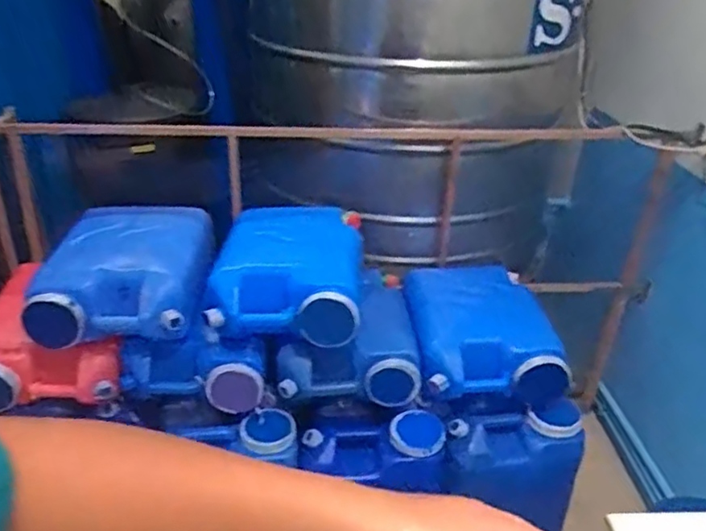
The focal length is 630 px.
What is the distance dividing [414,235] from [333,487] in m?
1.42

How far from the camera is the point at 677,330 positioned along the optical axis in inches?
69.85

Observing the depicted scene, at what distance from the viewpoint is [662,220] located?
5.453ft

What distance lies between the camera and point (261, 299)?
1.33 metres

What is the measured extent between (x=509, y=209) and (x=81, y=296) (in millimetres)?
1155

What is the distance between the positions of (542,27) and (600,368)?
1.02 m

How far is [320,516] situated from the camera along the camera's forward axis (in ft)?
1.23

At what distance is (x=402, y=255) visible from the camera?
5.931 feet

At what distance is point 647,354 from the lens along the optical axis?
185.2 cm

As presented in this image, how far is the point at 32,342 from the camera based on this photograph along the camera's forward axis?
4.347 ft

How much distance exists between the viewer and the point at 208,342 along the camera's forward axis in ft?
4.47

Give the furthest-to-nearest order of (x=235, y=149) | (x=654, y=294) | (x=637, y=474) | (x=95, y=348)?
(x=637, y=474) > (x=654, y=294) > (x=235, y=149) > (x=95, y=348)

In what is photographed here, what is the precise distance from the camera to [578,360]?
78.45 inches

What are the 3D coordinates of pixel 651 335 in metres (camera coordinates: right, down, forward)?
(0.859, 0.202, 1.815)

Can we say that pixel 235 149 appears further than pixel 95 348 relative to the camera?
Yes

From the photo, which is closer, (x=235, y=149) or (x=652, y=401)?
(x=235, y=149)

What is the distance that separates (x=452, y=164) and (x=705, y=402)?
40.05 inches

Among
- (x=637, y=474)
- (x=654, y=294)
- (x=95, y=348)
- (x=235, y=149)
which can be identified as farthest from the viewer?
(x=637, y=474)

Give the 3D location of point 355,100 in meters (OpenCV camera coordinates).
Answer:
(0.008, -0.531, 2.071)

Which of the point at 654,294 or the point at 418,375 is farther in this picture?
the point at 654,294

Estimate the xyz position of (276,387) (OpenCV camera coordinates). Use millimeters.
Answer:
(-172, 275, 1407)

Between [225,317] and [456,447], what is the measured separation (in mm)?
602

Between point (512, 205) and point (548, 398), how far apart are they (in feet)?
1.94
